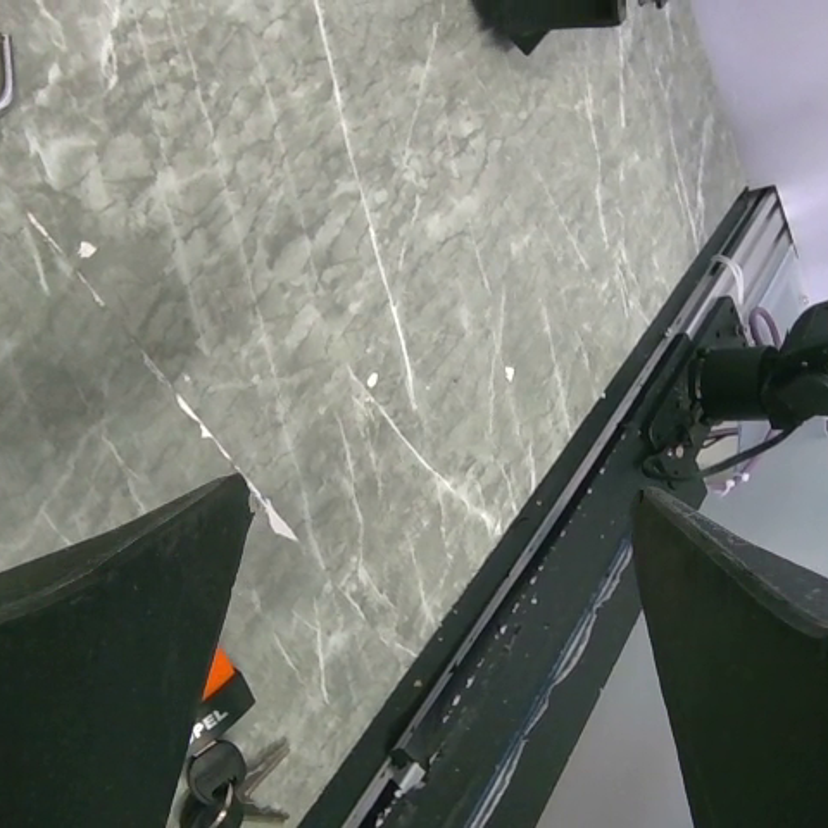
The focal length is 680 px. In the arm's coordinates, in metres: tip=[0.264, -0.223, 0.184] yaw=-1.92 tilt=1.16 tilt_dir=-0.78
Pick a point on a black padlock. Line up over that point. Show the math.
Black padlock: at (216, 768)
Where the gripper would land: (157, 490)
Gap right in the image ~ 0.025 m
Gap up in the image ~ -0.113 m
Image right, in the arm's axes = (cos(yaw), sin(yaw)) = (cos(-1.92), sin(-1.92)) = (-0.342, -0.940)
Image up, in the arm's axes = (-sin(yaw), cos(yaw)) = (0.940, -0.342)
Move = gap right * image right + gap up * image up = 0.025 * (-0.342, -0.940) + (-0.113) * (0.940, -0.342) = (-0.115, 0.015) m
Target = tip + move = (0.264, -0.223) + (-0.115, 0.015) = (0.149, -0.208) m
Distance to move = sqrt((-0.115)**2 + 0.015**2) = 0.116 m
Lined up before the move (within 0.02 m)? 0.116 >= 0.02, so no
